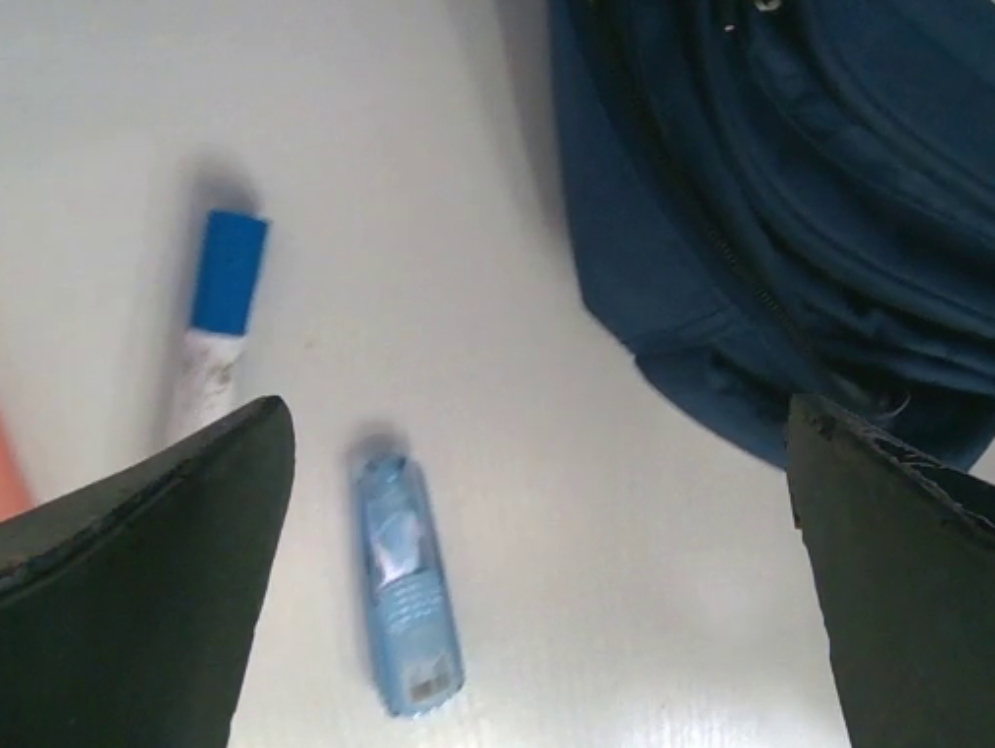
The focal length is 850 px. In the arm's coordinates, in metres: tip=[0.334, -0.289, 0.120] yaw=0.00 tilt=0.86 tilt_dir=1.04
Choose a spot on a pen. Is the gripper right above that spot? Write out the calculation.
Pen: at (236, 235)
Where the gripper would land: (347, 325)
Error right in the image ~ -0.031 m
Error up in the image ~ 0.028 m
Image right, in the arm's axes = (cos(yaw), sin(yaw)) = (cos(0.00), sin(0.00)) = (1.000, 0.000)
Image up, in the arm's axes = (-sin(yaw), cos(yaw)) = (0.000, 1.000)
Move = error right * image right + error up * image up = -0.031 * (1.000, 0.000) + 0.028 * (0.000, 1.000) = (-0.031, 0.028) m
Goal = tip + move = (0.334, -0.289) + (-0.031, 0.028) = (0.303, -0.261) m
Distance to move = sqrt((-0.031)**2 + 0.028**2) = 0.042 m
Lined up (within 0.02 m)? 0.042 >= 0.02, so no
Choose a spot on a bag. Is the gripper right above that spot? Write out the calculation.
Bag: at (931, 126)
Where the gripper would land: (347, 325)
Error right in the image ~ 0.147 m
Error up in the image ~ 0.055 m
Image right, in the arm's axes = (cos(yaw), sin(yaw)) = (cos(0.00), sin(0.00)) = (1.000, 0.000)
Image up, in the arm's axes = (-sin(yaw), cos(yaw)) = (0.000, 1.000)
Move = error right * image right + error up * image up = 0.147 * (1.000, 0.000) + 0.055 * (0.000, 1.000) = (0.147, 0.055) m
Goal = tip + move = (0.334, -0.289) + (0.147, 0.055) = (0.481, -0.234) m
Distance to move = sqrt(0.147**2 + 0.055**2) = 0.157 m
Lined up (within 0.02 m)? 0.157 >= 0.02, so no
